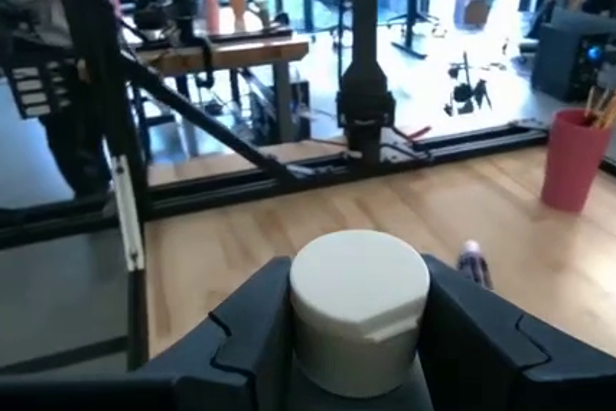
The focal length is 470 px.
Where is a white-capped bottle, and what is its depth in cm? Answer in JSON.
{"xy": [358, 309], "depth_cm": 8.4}
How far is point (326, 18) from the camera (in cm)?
452.1
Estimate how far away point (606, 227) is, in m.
0.633
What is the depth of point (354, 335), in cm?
8.3
